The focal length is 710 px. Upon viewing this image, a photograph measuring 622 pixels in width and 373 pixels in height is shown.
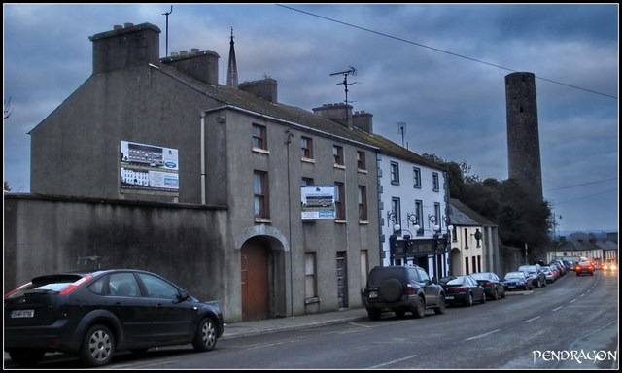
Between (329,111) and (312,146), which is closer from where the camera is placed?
(312,146)

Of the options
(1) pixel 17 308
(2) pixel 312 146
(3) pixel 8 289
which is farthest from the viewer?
(2) pixel 312 146

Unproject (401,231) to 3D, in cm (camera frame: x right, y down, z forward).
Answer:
(472, 235, 3666)

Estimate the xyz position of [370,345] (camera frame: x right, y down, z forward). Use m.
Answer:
(1.26, 3.36, 14.92)

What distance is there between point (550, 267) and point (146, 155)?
5114 cm

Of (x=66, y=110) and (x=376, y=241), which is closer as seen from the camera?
(x=66, y=110)

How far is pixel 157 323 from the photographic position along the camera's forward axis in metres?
13.1

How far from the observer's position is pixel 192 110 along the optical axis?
24.5 meters

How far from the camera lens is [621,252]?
980 cm

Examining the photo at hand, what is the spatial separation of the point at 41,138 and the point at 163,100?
5.74 metres

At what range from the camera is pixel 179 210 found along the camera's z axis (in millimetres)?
21312

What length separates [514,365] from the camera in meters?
11.3

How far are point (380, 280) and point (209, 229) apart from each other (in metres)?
6.31

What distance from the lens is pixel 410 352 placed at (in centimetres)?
1337

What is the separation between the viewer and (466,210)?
5581 cm

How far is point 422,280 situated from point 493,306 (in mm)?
6147

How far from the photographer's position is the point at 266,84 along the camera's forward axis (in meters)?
32.1

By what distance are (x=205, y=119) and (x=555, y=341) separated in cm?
1399

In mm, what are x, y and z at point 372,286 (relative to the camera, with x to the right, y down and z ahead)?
(2149, 3468, 24562)

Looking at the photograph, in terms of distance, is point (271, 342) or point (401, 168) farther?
point (401, 168)

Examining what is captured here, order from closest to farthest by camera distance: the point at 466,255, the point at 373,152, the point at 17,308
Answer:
the point at 17,308
the point at 373,152
the point at 466,255

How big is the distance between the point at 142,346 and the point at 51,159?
52.5ft

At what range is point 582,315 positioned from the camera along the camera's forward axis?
73.4 ft
